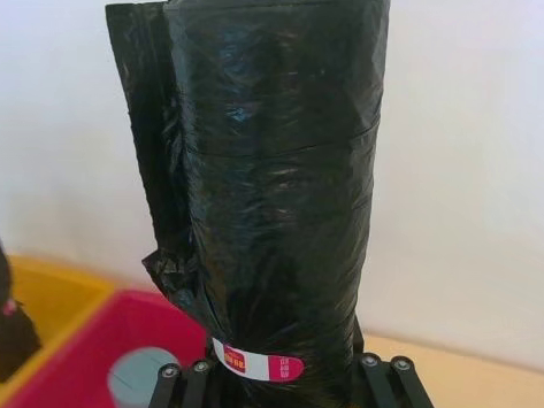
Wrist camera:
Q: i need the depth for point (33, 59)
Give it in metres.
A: That's 0.380 m.
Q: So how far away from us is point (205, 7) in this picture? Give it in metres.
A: I'd estimate 0.077 m.
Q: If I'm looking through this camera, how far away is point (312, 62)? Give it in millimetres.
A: The depth is 79 mm.
